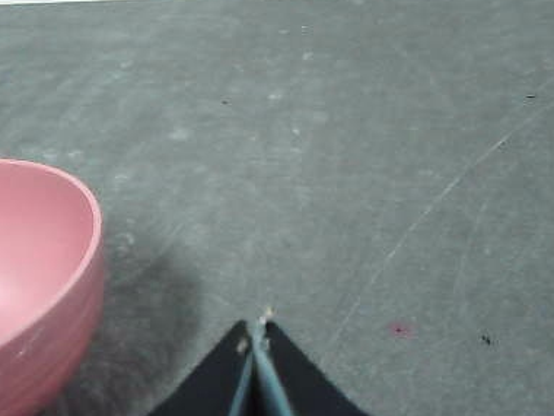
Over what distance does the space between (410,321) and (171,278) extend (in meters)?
0.122

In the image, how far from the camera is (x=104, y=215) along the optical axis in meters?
0.390

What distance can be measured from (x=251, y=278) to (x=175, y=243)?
0.180 ft

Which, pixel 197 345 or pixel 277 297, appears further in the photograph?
pixel 277 297

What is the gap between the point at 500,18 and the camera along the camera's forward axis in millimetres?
617

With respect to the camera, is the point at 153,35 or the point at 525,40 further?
the point at 153,35

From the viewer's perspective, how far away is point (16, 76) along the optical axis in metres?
0.590

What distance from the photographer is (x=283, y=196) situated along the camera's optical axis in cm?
39.4

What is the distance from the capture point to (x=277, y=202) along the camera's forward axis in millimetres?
390

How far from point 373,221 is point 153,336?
138mm

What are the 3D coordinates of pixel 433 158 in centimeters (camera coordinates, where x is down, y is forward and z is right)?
(-3.1, 41.7, 9.8)

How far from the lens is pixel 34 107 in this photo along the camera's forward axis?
53.1cm

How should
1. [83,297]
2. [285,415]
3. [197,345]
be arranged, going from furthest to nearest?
[197,345], [83,297], [285,415]

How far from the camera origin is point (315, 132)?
1.503 ft

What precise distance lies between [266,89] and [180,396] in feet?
1.462

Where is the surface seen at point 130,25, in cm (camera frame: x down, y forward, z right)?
(-19.2, 68.7, -15.4)

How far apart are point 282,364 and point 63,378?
0.503 ft

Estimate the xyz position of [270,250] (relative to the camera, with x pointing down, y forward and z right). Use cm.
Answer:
(2.3, 35.2, -0.4)

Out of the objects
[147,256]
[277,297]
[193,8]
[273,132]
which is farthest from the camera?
[193,8]

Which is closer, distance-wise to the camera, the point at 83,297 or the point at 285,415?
the point at 285,415

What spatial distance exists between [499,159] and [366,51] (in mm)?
204

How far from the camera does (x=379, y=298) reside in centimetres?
31.4

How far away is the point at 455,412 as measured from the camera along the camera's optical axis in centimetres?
25.9
